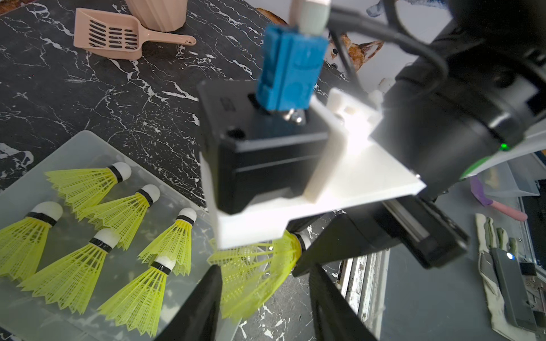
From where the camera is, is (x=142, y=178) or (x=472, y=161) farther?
(x=142, y=178)

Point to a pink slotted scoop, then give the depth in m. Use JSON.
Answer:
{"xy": [109, 35], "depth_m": 0.355}

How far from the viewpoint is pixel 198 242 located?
0.287 metres

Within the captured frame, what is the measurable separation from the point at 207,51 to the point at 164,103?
0.161 m

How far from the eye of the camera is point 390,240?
92 mm

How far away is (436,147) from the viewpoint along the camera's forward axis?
8.3 centimetres

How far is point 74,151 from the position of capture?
0.780ft

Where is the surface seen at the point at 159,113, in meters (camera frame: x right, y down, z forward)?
(-0.190, -0.088, 0.338)

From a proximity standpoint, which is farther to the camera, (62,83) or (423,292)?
(423,292)

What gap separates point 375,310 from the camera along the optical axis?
342mm

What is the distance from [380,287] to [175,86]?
531 mm

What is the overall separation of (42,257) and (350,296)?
446 mm

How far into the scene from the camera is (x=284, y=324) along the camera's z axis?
0.288 meters

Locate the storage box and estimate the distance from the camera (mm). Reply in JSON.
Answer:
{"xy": [86, 135], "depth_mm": 239}

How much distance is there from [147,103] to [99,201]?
17.0 cm

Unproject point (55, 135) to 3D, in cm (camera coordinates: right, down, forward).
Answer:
(-30.7, -4.3, 27.6)

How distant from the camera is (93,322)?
0.736 feet

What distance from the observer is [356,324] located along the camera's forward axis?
60 millimetres

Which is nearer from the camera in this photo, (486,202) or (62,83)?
(62,83)
